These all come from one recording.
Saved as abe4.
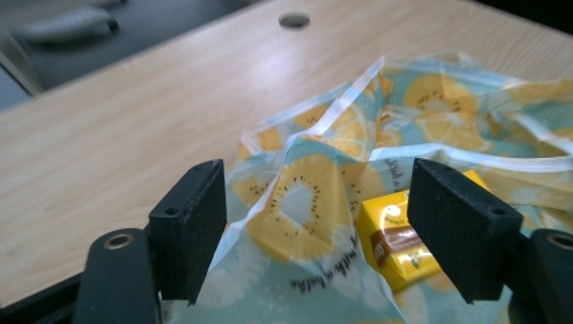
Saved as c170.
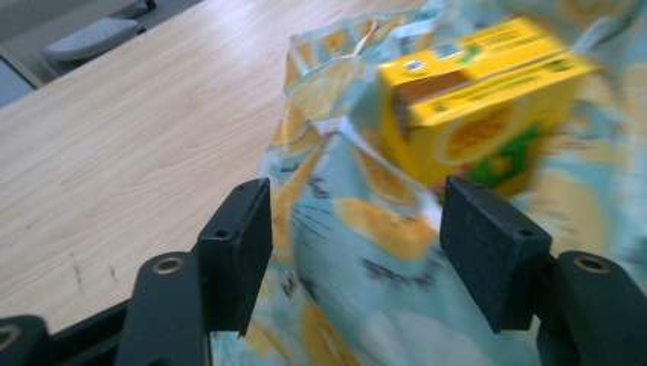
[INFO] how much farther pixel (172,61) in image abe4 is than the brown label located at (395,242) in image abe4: 27 cm
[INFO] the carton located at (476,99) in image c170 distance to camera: 11 cm
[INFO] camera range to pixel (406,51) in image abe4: 40 cm
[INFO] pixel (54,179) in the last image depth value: 29 cm
